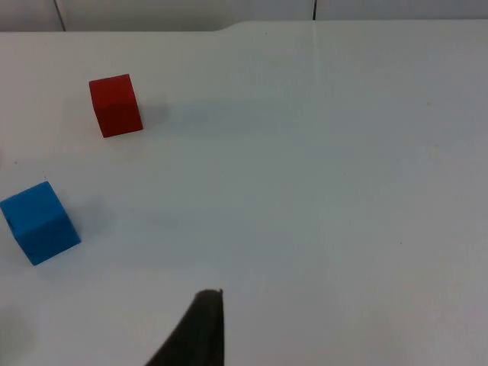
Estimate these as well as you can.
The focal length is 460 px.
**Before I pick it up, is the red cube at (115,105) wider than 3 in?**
no

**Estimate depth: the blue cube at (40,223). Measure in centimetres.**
~42.8 cm

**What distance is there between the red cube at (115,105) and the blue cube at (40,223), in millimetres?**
~172 mm

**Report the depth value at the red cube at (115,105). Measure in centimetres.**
~53.6 cm

